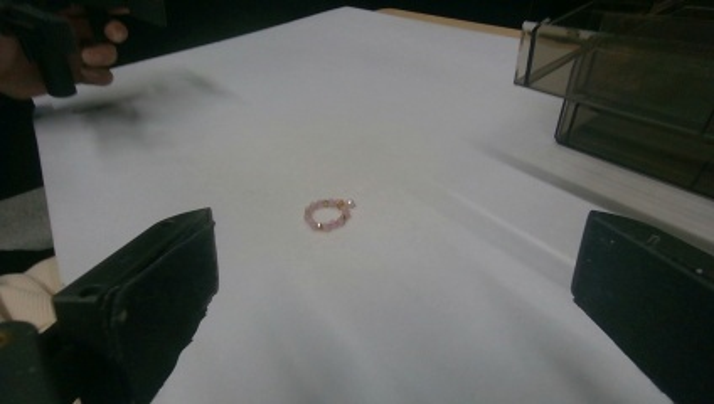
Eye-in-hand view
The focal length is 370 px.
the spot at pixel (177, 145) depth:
30.8 cm
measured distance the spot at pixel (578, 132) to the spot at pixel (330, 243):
18.4 cm
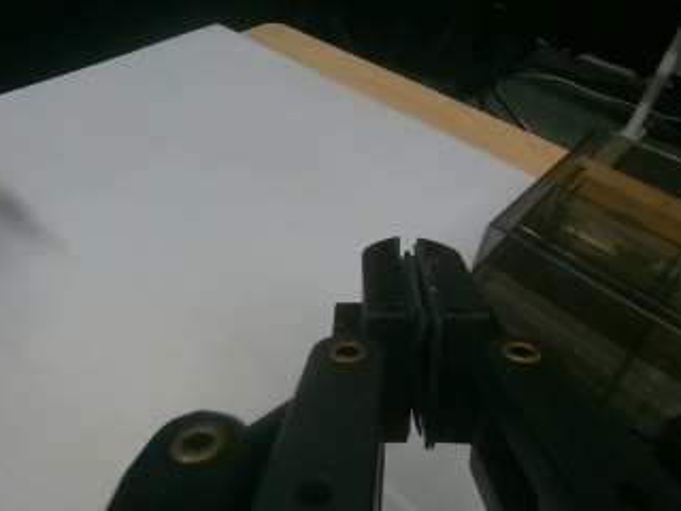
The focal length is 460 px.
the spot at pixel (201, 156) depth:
42.7 cm
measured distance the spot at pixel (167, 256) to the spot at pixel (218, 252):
3.7 cm
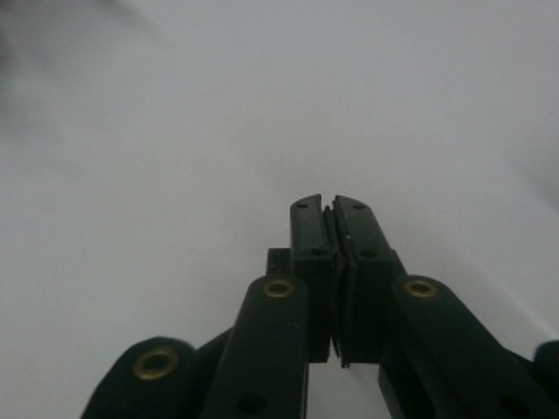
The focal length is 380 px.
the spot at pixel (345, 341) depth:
8.2 cm
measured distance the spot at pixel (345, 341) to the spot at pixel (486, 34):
24.4 cm
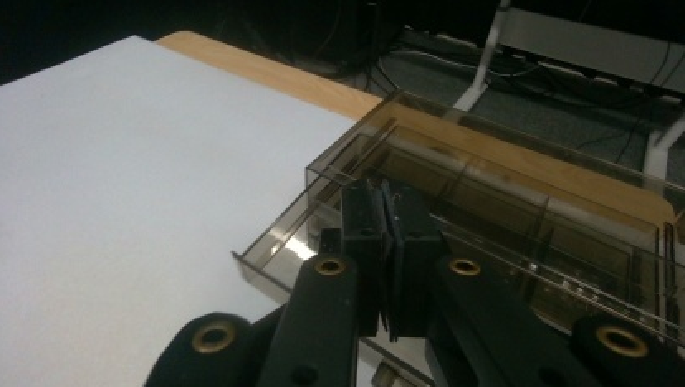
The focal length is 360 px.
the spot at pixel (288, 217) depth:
22.9 cm
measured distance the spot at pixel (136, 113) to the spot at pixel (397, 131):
33.7 cm
